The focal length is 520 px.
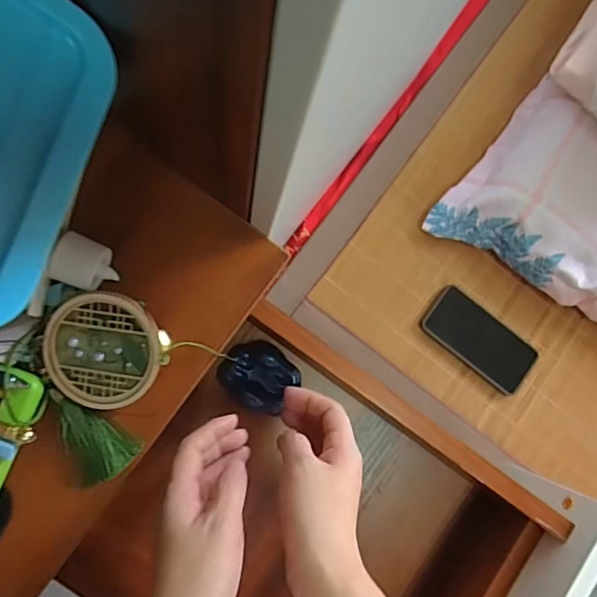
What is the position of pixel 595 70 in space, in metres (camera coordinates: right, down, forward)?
(0.388, -0.298, 0.684)

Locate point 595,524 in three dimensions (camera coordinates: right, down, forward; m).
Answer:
(0.255, 0.194, 0.450)

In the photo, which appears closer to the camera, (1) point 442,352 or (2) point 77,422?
(2) point 77,422

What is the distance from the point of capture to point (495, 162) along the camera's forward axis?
2.468 ft

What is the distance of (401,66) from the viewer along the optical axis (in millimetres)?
742

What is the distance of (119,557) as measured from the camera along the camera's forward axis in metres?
0.444

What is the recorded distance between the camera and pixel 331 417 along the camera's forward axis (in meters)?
0.385

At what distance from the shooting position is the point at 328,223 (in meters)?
0.732

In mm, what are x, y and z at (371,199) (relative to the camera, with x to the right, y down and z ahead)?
(105, -142, 748)

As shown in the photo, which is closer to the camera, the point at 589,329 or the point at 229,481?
the point at 229,481

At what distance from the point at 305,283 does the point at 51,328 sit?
40.1cm

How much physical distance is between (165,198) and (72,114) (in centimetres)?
15.7

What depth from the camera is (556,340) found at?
0.779 metres

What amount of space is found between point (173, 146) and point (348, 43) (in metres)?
0.437

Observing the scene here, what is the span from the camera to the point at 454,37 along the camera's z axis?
2.590 ft

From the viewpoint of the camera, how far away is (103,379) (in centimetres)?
36.6

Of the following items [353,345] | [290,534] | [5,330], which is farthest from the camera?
[353,345]

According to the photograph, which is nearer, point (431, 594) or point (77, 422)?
point (77, 422)

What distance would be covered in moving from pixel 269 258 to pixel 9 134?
0.680 ft

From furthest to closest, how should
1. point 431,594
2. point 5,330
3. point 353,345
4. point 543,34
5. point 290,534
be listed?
1. point 543,34
2. point 353,345
3. point 431,594
4. point 5,330
5. point 290,534

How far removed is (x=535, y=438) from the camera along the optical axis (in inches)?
29.67

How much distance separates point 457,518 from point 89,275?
45.5cm
